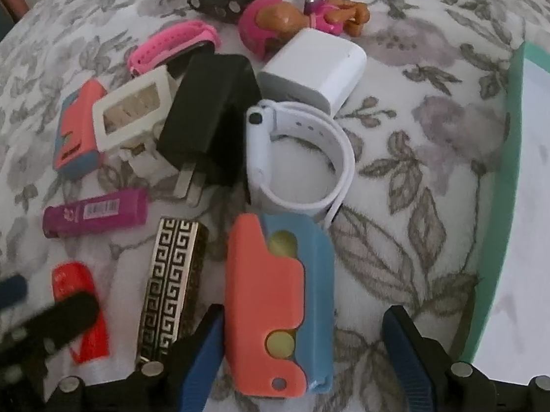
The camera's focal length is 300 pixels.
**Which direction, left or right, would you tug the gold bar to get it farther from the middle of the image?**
Left

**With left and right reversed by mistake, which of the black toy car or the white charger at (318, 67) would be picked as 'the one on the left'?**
The white charger

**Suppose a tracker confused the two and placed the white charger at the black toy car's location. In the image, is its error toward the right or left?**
Left

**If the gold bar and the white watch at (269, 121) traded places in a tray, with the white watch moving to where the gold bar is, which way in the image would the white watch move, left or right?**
Left

